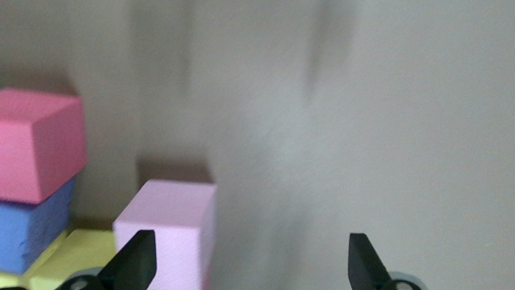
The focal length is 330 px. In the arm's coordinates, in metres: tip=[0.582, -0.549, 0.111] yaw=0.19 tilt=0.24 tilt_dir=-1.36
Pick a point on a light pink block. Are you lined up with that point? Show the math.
Light pink block: at (175, 209)
Where the gripper would land: (260, 155)
Offset right in the picture ≈ -0.060 m
Offset up in the picture ≈ -0.021 m
Picture right, in the arm's axes = (cos(yaw), sin(yaw)) = (cos(0.19), sin(0.19)) = (0.982, 0.189)
Picture up, in the arm's axes = (-sin(yaw), cos(yaw)) = (-0.189, 0.982)
Move = offset right · picture right + offset up · picture up = -0.060 · (0.982, 0.189) + (-0.021) · (-0.189, 0.982) = (-0.055, -0.032) m
Target = tip + move = (0.582, -0.549) + (-0.055, -0.032) = (0.527, -0.581) m
Length of the move = √((-0.055)² + (-0.032)²) = 0.064 m
Lined up (within 0.02 m)? 0.064 ≥ 0.02, so no
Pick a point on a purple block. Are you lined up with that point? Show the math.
Purple block: at (30, 225)
Where the gripper would land: (260, 155)
Offset right in the picture ≈ -0.160 m
Offset up in the picture ≈ -0.026 m
Picture right, in the arm's axes = (cos(yaw), sin(yaw)) = (cos(0.19), sin(0.19)) = (0.982, 0.189)
Picture up, in the arm's axes = (-sin(yaw), cos(yaw)) = (-0.189, 0.982)
Move = offset right · picture right + offset up · picture up = -0.160 · (0.982, 0.189) + (-0.026) · (-0.189, 0.982) = (-0.152, -0.056) m
Target = tip + move = (0.582, -0.549) + (-0.152, -0.056) = (0.430, -0.605) m
Length of the move = √((-0.152)² + (-0.056)²) = 0.162 m
Lined up (within 0.02 m)? 0.162 ≥ 0.02, so no
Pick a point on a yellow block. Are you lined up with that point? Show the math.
Yellow block: at (89, 248)
Where the gripper would land: (260, 155)
Offset right in the picture ≈ -0.148 m
Offset up in the picture ≈ -0.075 m
Picture right, in the arm's axes = (cos(yaw), sin(yaw)) = (cos(0.19), sin(0.19)) = (0.982, 0.189)
Picture up, in the arm's axes = (-sin(yaw), cos(yaw)) = (-0.189, 0.982)
Move = offset right · picture right + offset up · picture up = -0.148 · (0.982, 0.189) + (-0.075) · (-0.189, 0.982) = (-0.131, -0.102) m
Target = tip + move = (0.582, -0.549) + (-0.131, -0.102) = (0.451, -0.651) m
Length of the move = √((-0.131)² + (-0.102)²) = 0.166 m
Lined up (within 0.02 m)? 0.166 ≥ 0.02, so no
